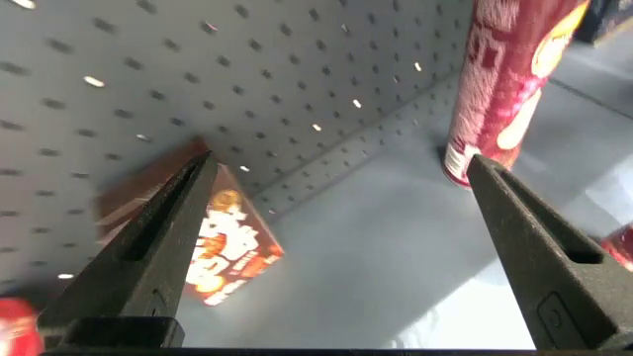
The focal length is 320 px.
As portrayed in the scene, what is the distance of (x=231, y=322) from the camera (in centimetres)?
29.6

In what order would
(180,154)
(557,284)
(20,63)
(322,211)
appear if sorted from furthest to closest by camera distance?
1. (322,211)
2. (180,154)
3. (20,63)
4. (557,284)

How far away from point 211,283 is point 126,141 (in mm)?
141

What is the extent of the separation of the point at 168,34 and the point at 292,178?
17.8 centimetres

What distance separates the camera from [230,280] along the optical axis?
30.3cm

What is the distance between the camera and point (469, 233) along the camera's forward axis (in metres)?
0.306

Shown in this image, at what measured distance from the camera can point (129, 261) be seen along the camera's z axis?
3.03 inches

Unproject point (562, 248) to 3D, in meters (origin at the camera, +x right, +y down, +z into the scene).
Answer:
(0.065, 0.018, 0.085)

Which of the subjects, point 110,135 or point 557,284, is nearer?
point 557,284

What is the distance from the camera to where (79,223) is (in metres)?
0.240

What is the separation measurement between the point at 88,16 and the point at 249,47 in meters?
0.093

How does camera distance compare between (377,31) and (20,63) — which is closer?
(20,63)

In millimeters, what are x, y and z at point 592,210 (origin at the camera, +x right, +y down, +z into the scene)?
(254, 27, 295)

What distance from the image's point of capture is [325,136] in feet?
1.062

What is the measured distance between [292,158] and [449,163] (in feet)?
0.527

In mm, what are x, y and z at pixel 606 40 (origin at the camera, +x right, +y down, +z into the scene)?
(384, -187, 427)

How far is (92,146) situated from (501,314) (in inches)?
12.98

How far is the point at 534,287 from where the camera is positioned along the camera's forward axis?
8.7cm

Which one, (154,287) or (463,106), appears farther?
(463,106)

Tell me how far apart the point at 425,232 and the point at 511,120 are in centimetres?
12.5

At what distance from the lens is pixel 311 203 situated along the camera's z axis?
0.364 meters

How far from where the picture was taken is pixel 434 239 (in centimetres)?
30.9

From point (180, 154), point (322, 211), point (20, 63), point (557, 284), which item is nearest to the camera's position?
point (557, 284)
